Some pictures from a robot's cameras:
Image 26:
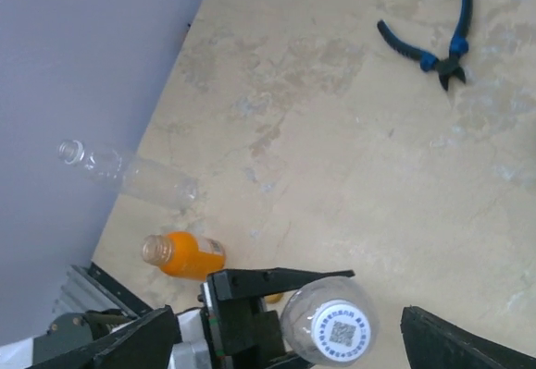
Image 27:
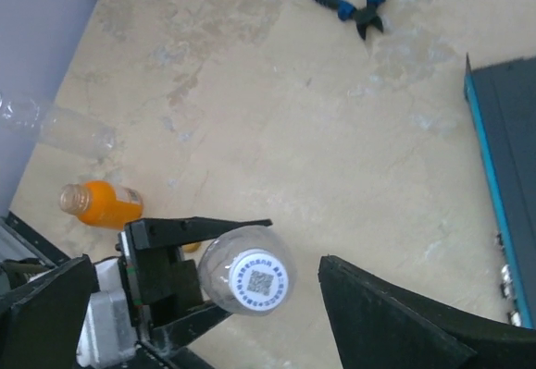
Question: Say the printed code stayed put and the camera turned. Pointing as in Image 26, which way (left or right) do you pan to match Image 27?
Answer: right

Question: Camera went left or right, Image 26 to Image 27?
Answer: right

